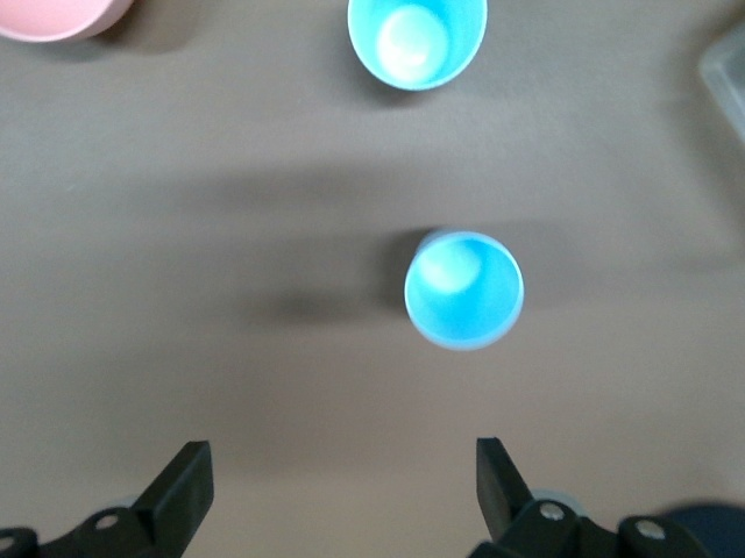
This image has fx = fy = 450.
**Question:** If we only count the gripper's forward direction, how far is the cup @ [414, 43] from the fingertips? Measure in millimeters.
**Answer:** approximately 190mm

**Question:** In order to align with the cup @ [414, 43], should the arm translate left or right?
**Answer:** right

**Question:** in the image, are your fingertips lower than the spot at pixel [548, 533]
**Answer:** no

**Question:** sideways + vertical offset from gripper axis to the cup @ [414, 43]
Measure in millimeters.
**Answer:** right by 42mm, up by 213mm

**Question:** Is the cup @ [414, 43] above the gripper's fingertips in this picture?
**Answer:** yes

